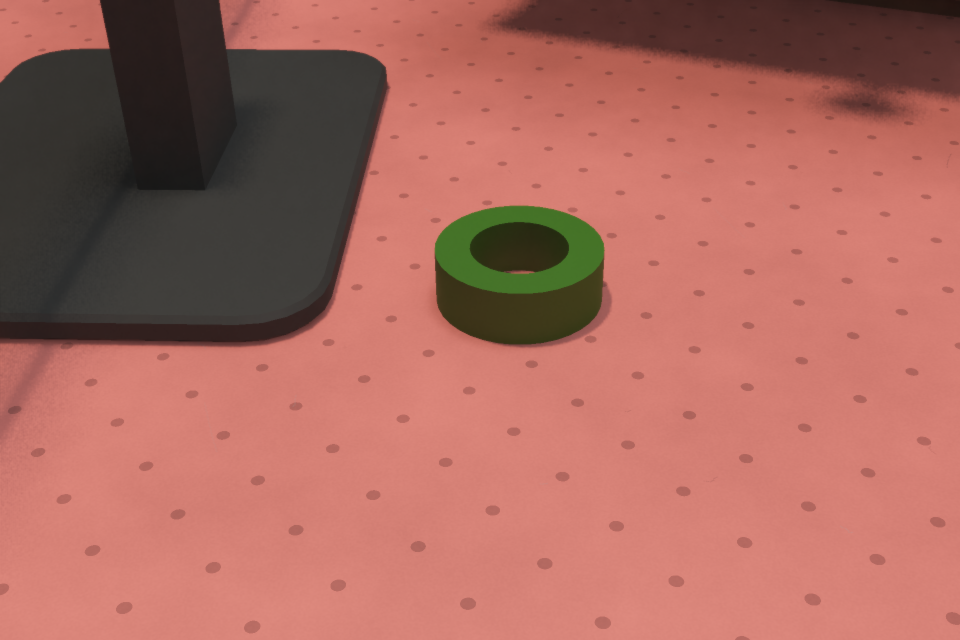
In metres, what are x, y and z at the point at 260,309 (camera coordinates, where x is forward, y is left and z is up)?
(0.368, 0.068, 0.003)

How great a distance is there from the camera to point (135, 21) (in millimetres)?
397

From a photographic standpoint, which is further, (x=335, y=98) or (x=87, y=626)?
(x=335, y=98)

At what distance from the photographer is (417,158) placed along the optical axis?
0.473m

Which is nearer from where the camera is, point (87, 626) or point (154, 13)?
point (87, 626)

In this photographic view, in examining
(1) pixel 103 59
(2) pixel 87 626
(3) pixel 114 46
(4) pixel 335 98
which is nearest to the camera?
(2) pixel 87 626

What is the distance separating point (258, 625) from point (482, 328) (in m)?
0.125

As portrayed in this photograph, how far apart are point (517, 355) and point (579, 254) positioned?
0.039 meters

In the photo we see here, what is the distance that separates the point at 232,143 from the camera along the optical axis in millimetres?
464

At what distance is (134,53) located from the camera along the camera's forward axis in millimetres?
403

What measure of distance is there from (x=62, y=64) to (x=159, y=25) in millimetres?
158

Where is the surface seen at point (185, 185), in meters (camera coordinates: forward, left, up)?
(0.432, 0.108, 0.049)

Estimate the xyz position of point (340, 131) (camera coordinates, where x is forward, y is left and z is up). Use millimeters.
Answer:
(472, 56, 75)

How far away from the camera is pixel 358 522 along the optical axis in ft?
0.999

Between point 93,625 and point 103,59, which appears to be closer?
point 93,625

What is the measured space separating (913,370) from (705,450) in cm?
7.6

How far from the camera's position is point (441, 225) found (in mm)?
429

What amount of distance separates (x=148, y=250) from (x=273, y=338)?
6.1 centimetres

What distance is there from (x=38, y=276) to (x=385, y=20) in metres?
0.273

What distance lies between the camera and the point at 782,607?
0.279m

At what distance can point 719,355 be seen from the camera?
36.2cm

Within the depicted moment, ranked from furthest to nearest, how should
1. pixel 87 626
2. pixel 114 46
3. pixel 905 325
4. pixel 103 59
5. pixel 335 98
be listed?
1. pixel 103 59
2. pixel 335 98
3. pixel 114 46
4. pixel 905 325
5. pixel 87 626

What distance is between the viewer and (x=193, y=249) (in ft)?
1.306
